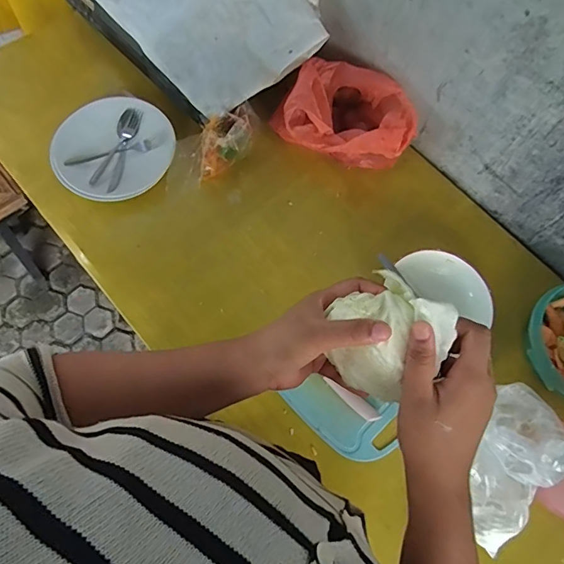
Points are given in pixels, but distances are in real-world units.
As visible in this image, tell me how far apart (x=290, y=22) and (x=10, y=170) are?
1.784ft

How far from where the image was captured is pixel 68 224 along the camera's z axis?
0.747 meters

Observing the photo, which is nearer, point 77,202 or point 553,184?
point 553,184

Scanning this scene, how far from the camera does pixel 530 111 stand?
2.043 feet

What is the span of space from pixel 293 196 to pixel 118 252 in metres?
0.312

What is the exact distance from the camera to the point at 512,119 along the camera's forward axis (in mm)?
654

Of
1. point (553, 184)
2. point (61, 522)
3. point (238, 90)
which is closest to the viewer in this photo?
point (61, 522)

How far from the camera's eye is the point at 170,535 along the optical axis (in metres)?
0.211

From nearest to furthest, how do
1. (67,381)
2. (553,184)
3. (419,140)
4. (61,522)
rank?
(61,522) < (67,381) < (553,184) < (419,140)

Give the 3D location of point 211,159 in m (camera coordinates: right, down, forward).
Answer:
(-0.121, -0.209, 0.756)

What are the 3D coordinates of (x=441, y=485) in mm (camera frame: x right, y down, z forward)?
(118, 150, 327)

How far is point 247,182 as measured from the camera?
2.576ft

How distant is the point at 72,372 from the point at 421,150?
2.402ft

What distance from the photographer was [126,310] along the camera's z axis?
69.8 cm

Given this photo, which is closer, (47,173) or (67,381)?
(67,381)

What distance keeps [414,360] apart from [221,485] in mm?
167

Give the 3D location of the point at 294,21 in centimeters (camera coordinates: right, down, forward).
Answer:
(2.1, -43.5, 73.7)

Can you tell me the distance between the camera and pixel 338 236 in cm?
75.5

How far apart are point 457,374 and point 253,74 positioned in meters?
0.610

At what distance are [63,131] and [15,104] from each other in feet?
0.446

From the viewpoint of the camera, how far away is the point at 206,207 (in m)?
0.757

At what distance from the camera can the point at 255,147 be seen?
31.86 inches

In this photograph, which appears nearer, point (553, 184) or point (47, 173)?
point (553, 184)
